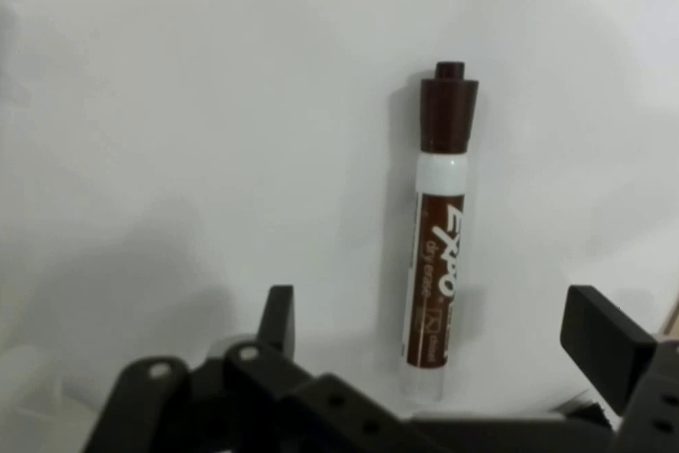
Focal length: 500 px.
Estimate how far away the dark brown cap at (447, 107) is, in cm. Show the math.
Real size ≈ 2.9 cm
Endpoints: (447, 153), (449, 61)
Size in pixels = √((449 - 447)² + (153 - 61)²) = 92 px
Distance = focal length × real size / size in pixels = 500 × 2.9 / 92 = 15.8 cm
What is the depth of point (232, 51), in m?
0.168
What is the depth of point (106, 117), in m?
0.175
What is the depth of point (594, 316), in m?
0.141
